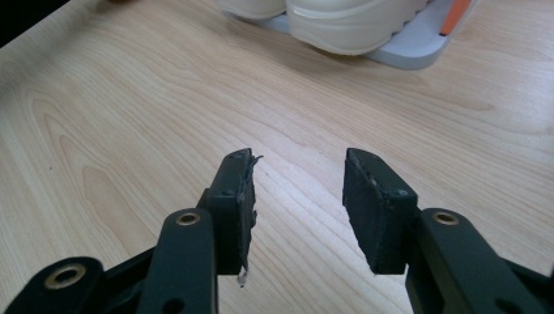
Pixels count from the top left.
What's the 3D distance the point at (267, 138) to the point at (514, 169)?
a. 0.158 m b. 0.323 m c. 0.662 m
a
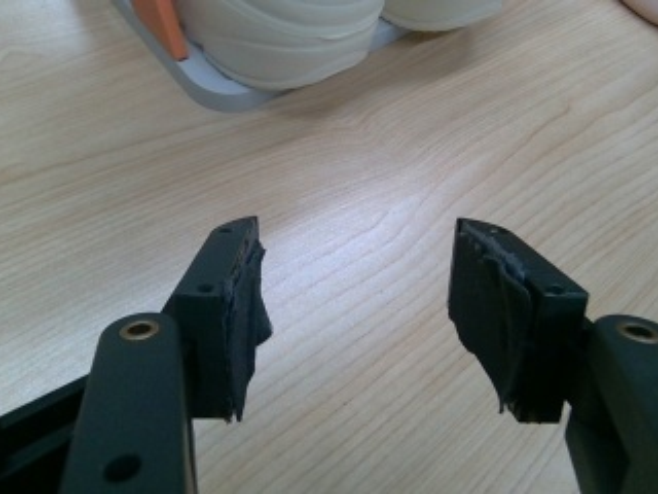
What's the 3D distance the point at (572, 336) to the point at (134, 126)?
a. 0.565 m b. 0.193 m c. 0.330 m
b
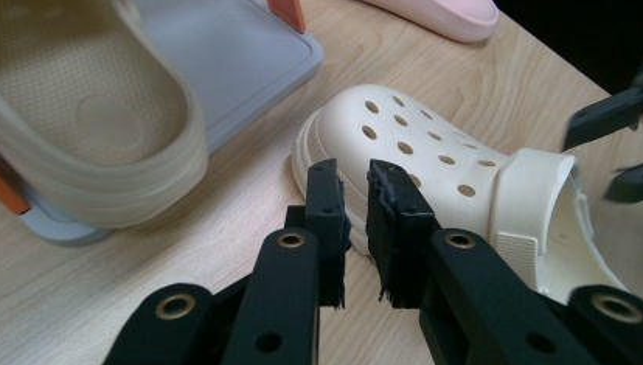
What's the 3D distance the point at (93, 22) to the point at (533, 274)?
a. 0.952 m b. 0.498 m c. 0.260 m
c
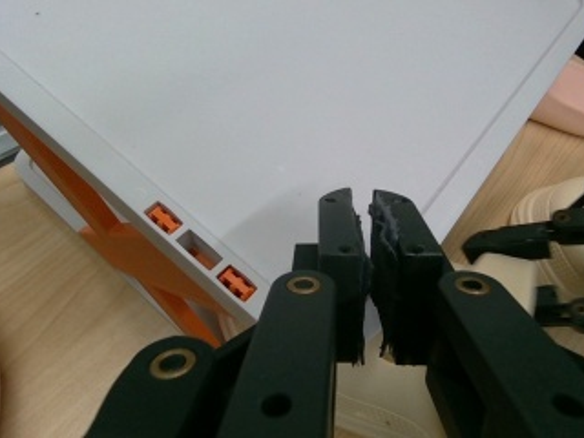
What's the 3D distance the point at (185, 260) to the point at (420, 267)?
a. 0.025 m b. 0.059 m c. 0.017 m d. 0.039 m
b
